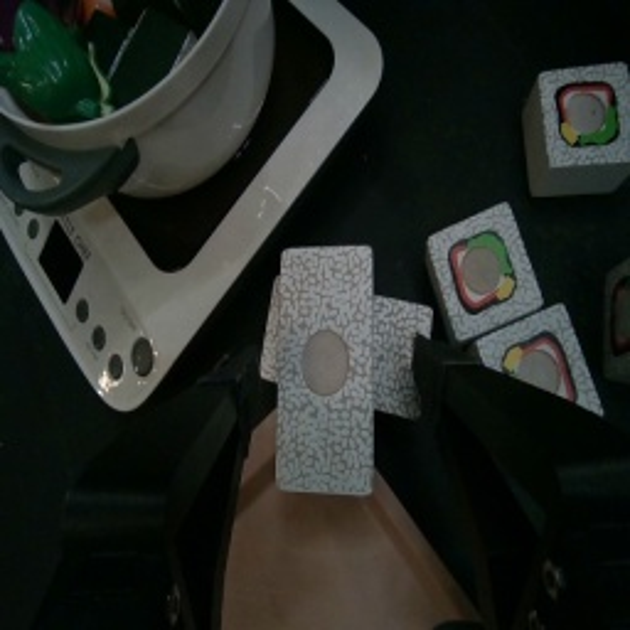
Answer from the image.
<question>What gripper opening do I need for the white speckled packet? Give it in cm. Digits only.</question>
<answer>3.7</answer>
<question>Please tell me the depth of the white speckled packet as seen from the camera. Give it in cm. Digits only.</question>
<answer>15.4</answer>
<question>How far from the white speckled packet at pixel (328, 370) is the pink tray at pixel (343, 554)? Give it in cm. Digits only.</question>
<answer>6.4</answer>
